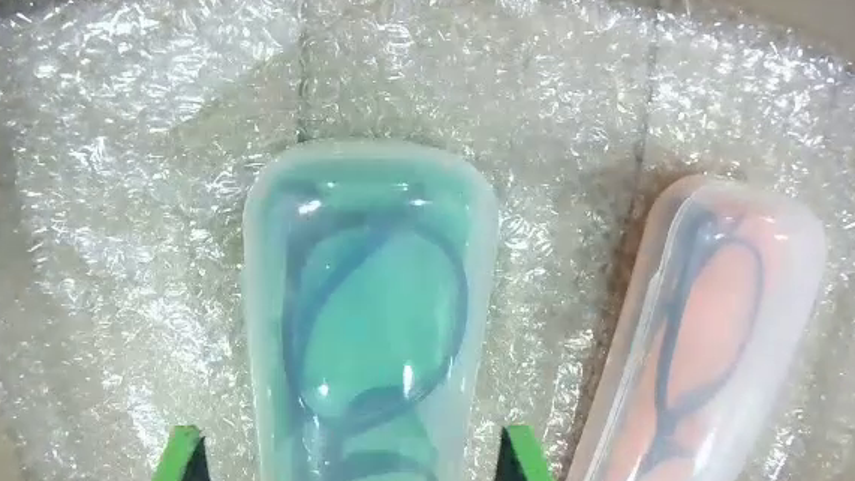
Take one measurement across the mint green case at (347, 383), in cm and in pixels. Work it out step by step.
Real size ≈ 6.3 cm
Opposite edges: (252, 383), (473, 383)
Size in the image = 473 - 252 = 221 px
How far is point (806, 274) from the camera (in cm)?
13.4
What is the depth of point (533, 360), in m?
0.158
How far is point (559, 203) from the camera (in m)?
0.140
